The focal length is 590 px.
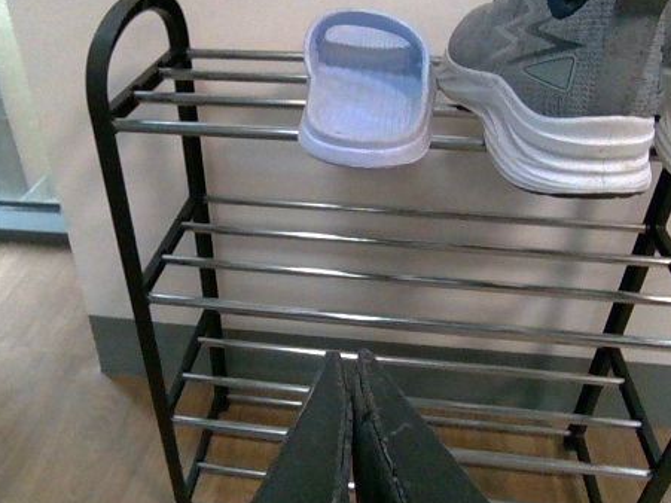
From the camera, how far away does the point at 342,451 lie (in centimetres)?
7.5

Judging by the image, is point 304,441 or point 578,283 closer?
point 304,441

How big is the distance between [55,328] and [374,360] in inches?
41.63

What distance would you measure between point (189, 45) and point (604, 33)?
1.362 ft

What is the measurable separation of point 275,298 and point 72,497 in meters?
0.36

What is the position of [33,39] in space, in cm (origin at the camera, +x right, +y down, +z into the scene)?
(-31.5, -22.1, 59.2)

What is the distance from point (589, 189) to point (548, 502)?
1.857 feet

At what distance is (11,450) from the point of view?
802 millimetres

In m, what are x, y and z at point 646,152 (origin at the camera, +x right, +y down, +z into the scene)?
(0.166, -0.053, 0.323)

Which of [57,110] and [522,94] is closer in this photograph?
[522,94]

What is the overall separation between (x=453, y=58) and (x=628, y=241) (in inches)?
14.19

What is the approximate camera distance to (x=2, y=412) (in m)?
0.86

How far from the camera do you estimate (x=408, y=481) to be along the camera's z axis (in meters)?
0.07

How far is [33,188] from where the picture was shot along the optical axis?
4.216ft

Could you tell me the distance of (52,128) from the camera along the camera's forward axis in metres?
0.65

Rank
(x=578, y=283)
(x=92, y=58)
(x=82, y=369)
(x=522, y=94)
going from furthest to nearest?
1. (x=82, y=369)
2. (x=578, y=283)
3. (x=92, y=58)
4. (x=522, y=94)

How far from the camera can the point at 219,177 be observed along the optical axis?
0.67 meters

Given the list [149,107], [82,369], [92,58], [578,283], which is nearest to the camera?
[92,58]

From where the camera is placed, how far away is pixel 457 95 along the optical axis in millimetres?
431

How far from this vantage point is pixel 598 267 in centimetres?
68.6

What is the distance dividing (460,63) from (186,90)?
269 millimetres

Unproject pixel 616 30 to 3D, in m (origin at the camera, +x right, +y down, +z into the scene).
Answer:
(0.134, -0.106, 0.287)

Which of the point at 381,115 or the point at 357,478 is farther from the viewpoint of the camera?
the point at 381,115
